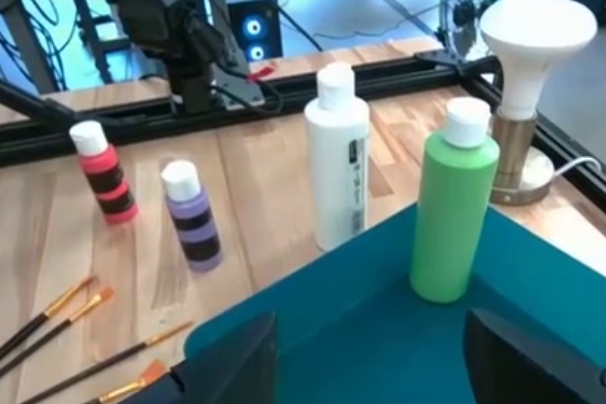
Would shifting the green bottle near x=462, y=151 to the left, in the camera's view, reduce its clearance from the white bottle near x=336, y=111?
yes
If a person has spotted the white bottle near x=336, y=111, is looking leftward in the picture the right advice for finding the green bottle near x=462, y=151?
no
